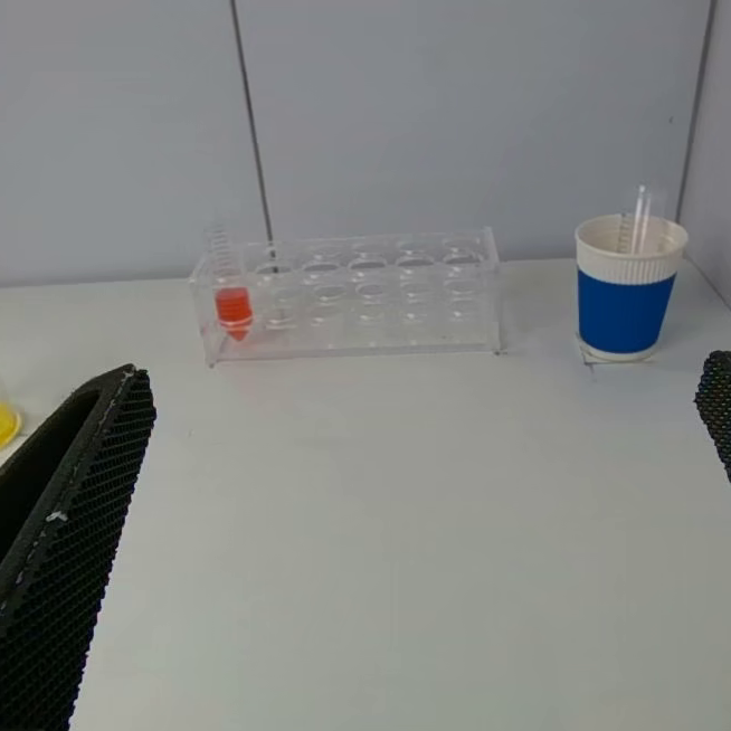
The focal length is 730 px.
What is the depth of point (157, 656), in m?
0.362
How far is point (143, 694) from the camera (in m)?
0.345
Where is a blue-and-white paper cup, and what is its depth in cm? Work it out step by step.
Location: (625, 281)
Opposite edges: (578, 288), (672, 286)
Span in the image = √((672 - 578)² + (288 - 286)²) = 94 px
Actual span ≈ 6.3 cm
Depth = focal length × actual span / span in the image = 730 × 6.3 / 94 = 48.9 cm
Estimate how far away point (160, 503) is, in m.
0.455
